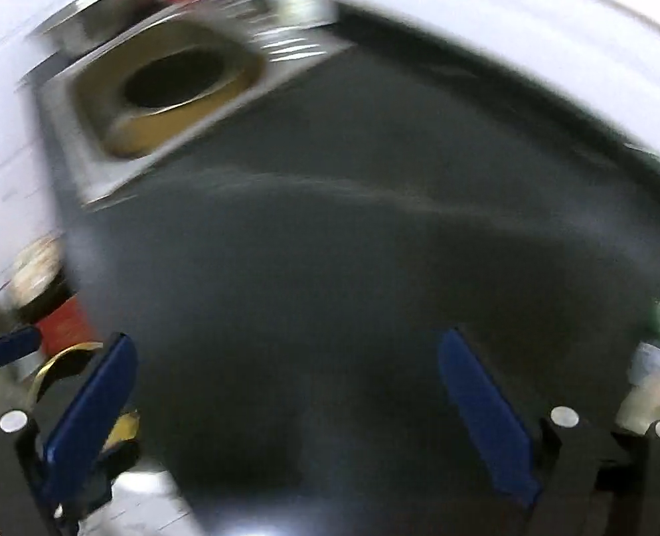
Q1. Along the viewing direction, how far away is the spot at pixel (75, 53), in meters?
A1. I'd estimate 0.654 meters.

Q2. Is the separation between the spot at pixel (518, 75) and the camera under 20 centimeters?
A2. no

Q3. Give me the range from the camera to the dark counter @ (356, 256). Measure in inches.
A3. Roughly 13.8 inches.

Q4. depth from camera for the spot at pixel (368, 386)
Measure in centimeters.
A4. Its depth is about 29.5 centimeters.

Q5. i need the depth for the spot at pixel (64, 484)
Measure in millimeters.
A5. Roughly 62 millimeters.

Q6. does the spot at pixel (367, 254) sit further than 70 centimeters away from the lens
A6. no

